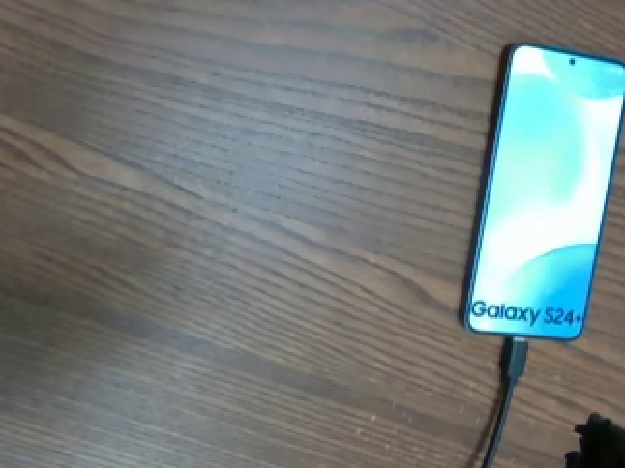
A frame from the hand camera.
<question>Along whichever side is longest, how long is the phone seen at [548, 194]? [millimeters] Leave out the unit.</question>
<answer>156</answer>
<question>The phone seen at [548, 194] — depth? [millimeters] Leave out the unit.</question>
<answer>342</answer>
